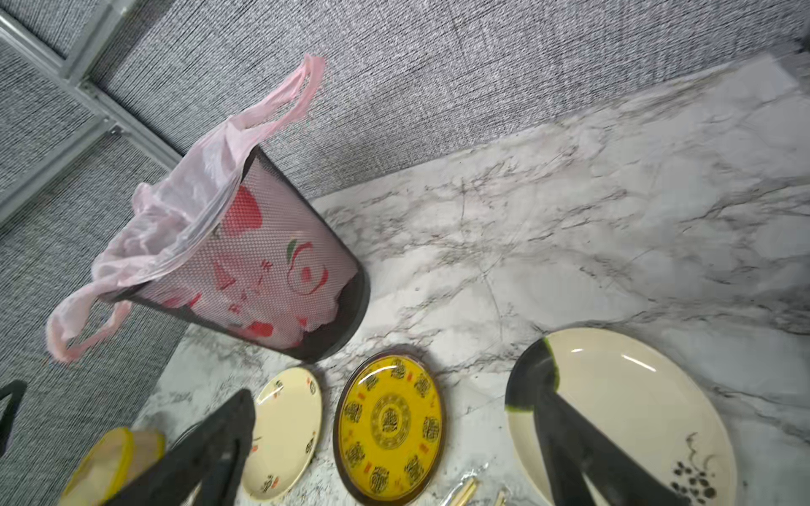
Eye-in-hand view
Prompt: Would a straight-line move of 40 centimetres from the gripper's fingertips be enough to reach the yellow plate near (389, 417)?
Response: yes

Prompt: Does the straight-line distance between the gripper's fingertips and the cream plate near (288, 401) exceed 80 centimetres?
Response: no

